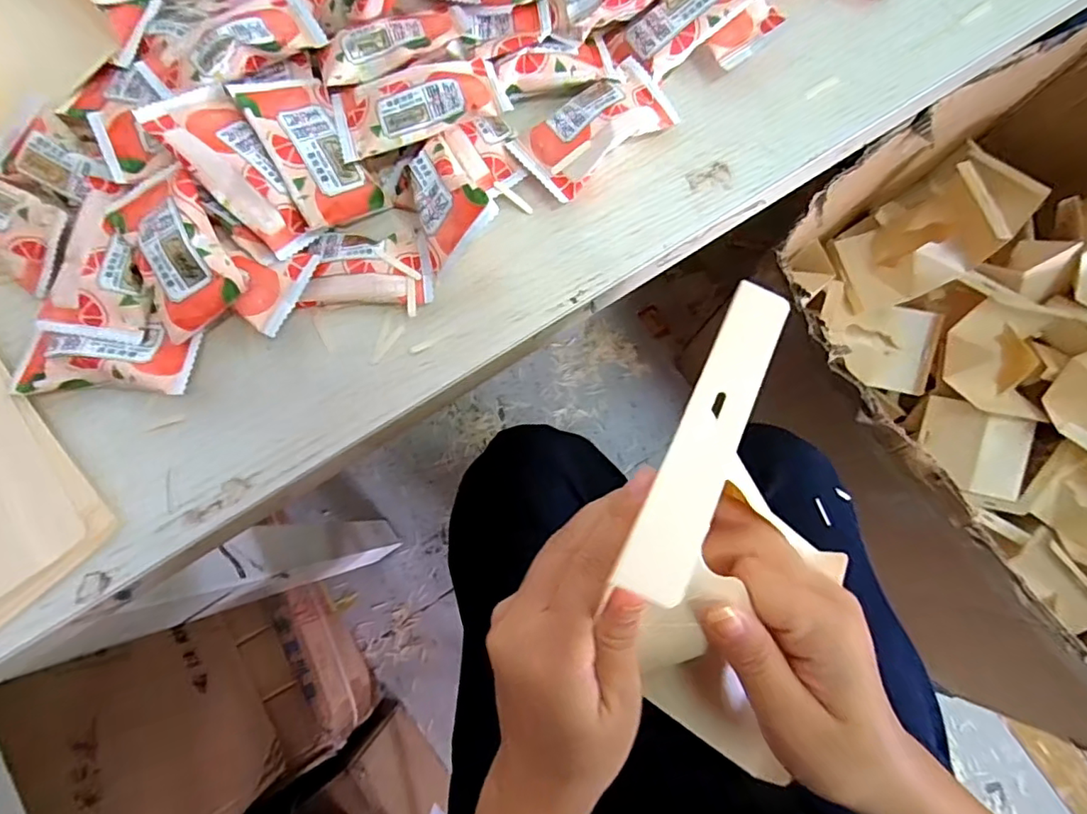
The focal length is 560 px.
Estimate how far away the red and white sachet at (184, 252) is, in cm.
22.9
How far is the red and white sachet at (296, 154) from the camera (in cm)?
24.5
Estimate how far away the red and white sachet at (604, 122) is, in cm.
26.3
